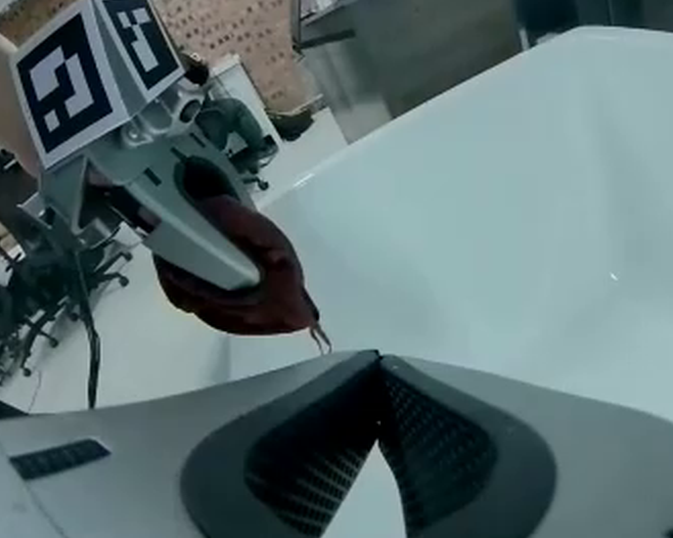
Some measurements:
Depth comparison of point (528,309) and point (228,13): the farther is point (228,13).
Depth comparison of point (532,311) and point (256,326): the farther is point (532,311).
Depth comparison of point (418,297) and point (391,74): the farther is point (391,74).
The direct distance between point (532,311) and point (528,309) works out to 1.0 cm.
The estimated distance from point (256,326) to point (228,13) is 272.4 cm.
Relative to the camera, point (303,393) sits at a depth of 8.7 cm.
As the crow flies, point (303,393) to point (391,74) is 69.0 cm.
